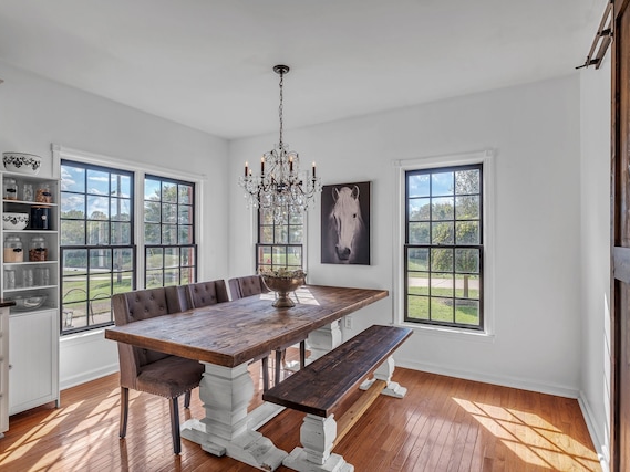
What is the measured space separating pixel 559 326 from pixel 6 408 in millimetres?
4443

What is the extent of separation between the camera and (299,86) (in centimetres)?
354

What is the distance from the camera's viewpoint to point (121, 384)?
2.57 m

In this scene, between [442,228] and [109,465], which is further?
[442,228]

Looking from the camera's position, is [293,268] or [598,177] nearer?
[598,177]

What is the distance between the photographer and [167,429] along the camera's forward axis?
2712 millimetres

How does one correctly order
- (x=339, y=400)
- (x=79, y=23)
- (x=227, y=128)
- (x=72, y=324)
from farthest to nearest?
(x=227, y=128), (x=72, y=324), (x=79, y=23), (x=339, y=400)

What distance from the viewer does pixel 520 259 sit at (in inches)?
142

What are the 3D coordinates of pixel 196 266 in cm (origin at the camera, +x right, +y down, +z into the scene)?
(-158, 41, 496)

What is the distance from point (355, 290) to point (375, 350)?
1.38 meters

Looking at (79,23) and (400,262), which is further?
(400,262)

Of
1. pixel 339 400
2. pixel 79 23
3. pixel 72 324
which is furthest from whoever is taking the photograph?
pixel 72 324

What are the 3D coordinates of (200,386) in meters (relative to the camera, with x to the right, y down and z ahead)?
(-0.76, 1.00, 2.47)

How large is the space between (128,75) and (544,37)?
332cm

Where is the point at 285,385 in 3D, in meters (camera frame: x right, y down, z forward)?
(-0.18, 0.88, 2.21)

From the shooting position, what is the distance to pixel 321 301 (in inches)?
138

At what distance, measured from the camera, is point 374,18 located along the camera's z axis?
245cm

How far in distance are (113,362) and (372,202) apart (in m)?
3.29

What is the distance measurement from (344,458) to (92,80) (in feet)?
12.2

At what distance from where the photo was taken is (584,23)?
256cm

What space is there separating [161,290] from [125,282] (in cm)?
138

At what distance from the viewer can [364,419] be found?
2.91 meters

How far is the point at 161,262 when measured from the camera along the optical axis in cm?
449
